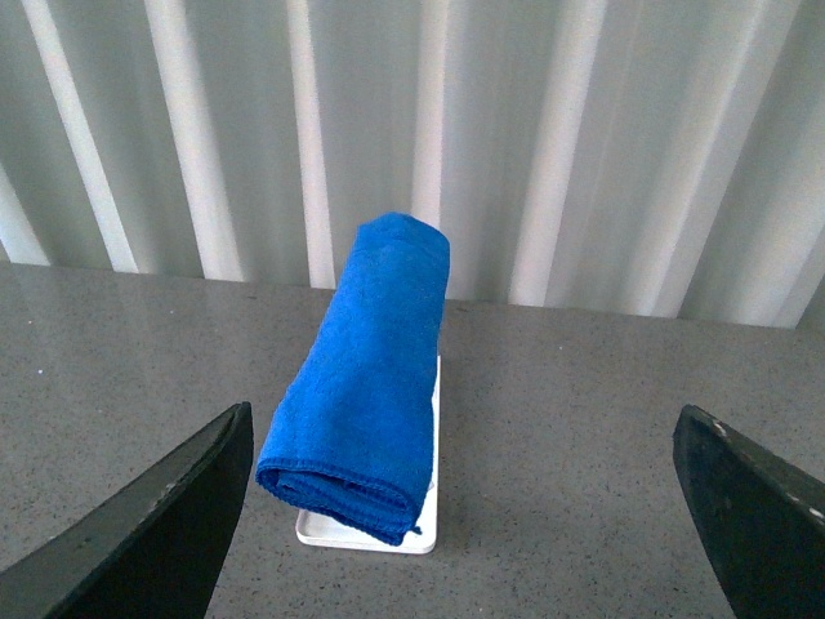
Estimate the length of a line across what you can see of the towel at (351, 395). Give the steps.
Real size ≈ 25.8 cm
Opposite edges: (344, 549), (359, 228)
Apparent size = √((359 − 344)² + (549 − 228)²) = 321 px
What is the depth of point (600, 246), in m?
0.676
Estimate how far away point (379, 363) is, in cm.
32.5
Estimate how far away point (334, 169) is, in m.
0.626
